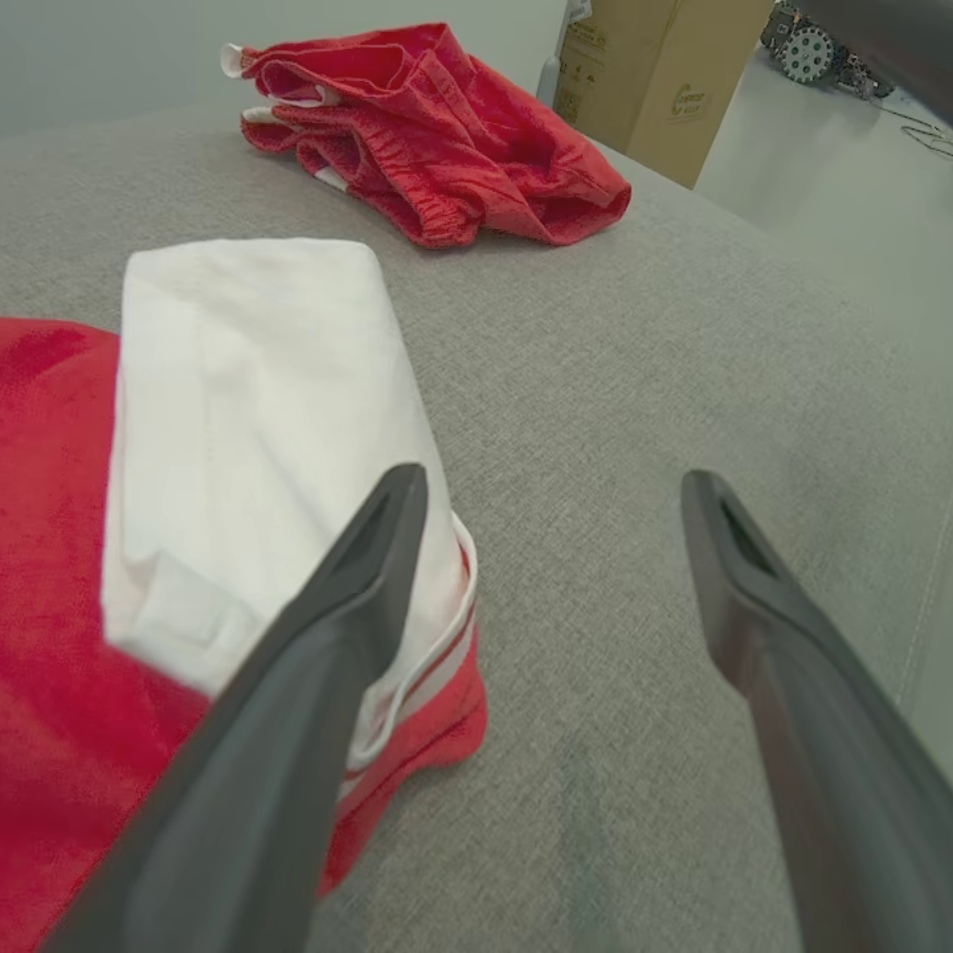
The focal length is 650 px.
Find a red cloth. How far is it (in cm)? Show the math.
Position in the image: (437, 140)
Edge pixels: (383, 212), (474, 60)
Apparent span = sqrt((474 - 383)**2 + (212 - 60)**2) = 177 px
Actual span ~ 7.7 cm
Depth = focal length * actual span / apparent span = 650 * 7.7 / 177 = 28.3 cm
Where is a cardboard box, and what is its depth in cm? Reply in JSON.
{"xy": [655, 54], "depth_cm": 98.8}
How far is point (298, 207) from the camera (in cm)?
29.2
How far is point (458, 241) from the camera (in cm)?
29.3
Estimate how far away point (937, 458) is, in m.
0.304
